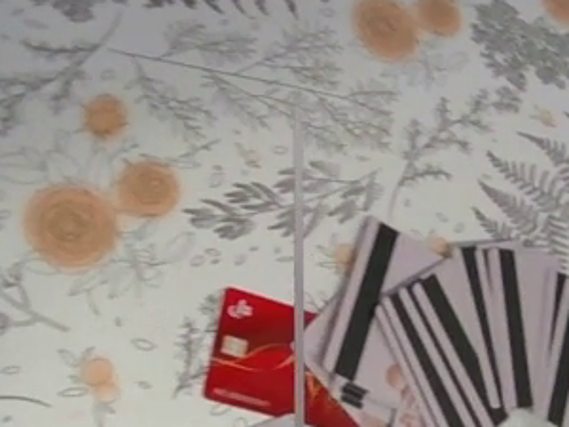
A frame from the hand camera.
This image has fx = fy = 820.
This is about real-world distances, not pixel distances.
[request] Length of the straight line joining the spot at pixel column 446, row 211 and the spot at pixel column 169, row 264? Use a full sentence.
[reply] The vector from the spot at pixel column 446, row 211 to the spot at pixel column 169, row 264 has a length of 0.162 metres.
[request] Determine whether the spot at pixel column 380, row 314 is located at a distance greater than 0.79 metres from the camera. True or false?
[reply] False.
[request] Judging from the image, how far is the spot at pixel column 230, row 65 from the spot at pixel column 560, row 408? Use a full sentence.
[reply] The distance from the spot at pixel column 230, row 65 to the spot at pixel column 560, row 408 is 0.252 metres.
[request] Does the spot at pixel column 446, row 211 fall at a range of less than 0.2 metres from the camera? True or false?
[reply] False.
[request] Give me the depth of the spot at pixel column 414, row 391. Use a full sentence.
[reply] The picture puts the spot at pixel column 414, row 391 at a depth of 0.401 metres.
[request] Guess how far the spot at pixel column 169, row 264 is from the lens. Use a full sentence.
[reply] The spot at pixel column 169, row 264 is at a depth of 0.377 metres.
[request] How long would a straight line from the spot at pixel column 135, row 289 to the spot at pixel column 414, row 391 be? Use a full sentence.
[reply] Between the spot at pixel column 135, row 289 and the spot at pixel column 414, row 391, the distance is 0.146 metres.
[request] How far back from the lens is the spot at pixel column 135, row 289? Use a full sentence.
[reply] Seen from the camera, the spot at pixel column 135, row 289 lies at a depth of 0.367 metres.
